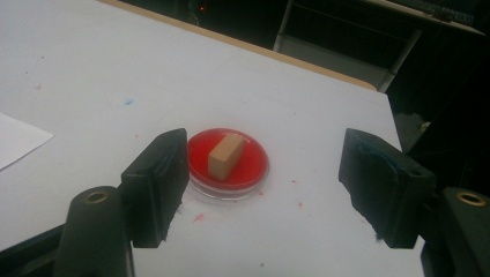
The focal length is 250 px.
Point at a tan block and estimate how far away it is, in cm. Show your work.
Location: (224, 154)
Opposite edges: (212, 174), (238, 135)
Span in pixels = sqrt((238 - 212)^2 + (174 - 135)^2) = 47 px
Real span ≈ 4.0 cm
Distance = focal length * real span / span in pixels = 250 * 4.0 / 47 = 21.3 cm
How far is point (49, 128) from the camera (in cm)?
22.8
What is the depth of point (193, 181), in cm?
20.5
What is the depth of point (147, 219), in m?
0.067
